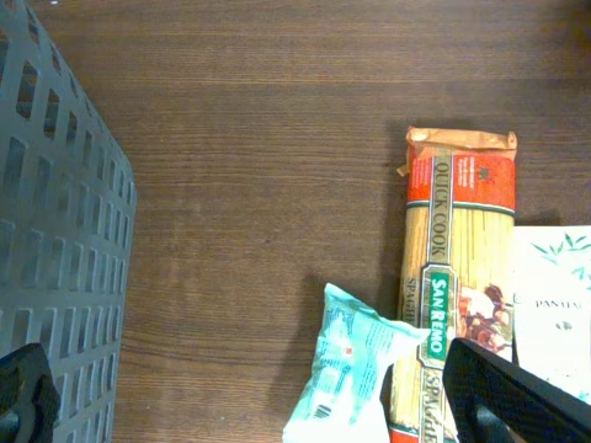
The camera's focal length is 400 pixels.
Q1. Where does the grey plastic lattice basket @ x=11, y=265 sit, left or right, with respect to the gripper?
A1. left

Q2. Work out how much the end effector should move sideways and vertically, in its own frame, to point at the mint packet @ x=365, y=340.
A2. 8.8 centimeters right, 14.4 centimeters down.

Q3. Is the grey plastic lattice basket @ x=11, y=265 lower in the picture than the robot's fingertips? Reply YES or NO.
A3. NO.

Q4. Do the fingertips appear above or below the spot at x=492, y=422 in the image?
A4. Above.

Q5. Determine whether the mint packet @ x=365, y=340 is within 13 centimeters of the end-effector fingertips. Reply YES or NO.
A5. NO.

